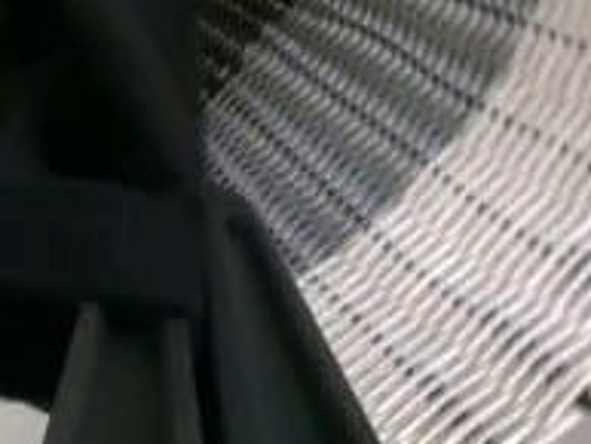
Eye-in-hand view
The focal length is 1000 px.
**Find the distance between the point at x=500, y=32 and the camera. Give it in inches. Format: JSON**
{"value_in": 19.9}

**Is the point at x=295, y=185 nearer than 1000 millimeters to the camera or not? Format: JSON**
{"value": true}

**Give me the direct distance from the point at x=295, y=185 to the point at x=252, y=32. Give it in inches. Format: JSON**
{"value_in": 4.5}

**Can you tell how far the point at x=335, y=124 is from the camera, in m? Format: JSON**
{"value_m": 0.536}

